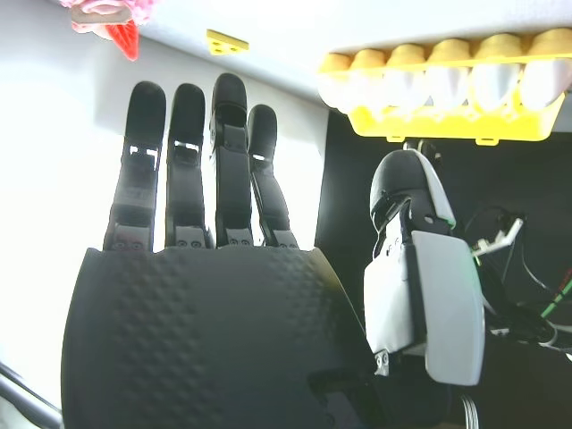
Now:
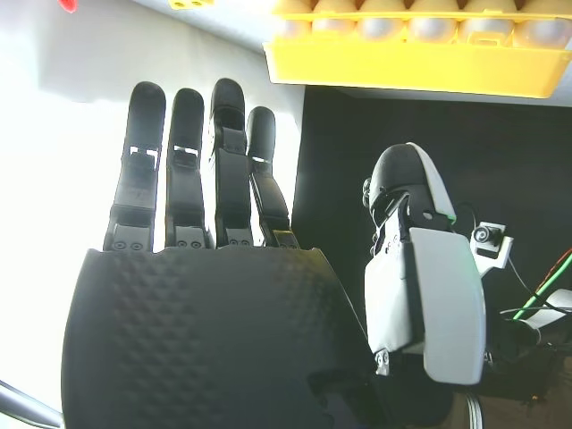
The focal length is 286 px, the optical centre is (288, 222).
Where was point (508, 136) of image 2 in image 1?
[533, 164]
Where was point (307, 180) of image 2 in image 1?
[330, 208]
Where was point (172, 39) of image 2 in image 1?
[209, 80]
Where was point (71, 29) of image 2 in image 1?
[124, 73]
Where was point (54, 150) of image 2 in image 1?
[102, 177]
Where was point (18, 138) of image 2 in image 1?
[74, 167]
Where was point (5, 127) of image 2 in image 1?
[64, 157]
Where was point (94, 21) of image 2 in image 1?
[144, 66]
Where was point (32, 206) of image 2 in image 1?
[80, 227]
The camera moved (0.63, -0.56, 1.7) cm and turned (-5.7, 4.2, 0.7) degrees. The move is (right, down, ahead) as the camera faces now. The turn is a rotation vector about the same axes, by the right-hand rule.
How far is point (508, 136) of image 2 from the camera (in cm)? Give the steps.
Same point in image 1: (533, 164)
Lens distortion: too large to triangulate
Depth ≈ 60.9 cm
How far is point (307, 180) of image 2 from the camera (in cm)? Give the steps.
Same point in image 1: (330, 208)
Lens distortion: small
With the camera's turn undone = (330, 208) rotated by (5.7, -4.2, -0.7) degrees = (309, 179)
Parallax in x = 309 - 307 = 2 px, too small to triangulate
Depth ≈ 67.1 cm
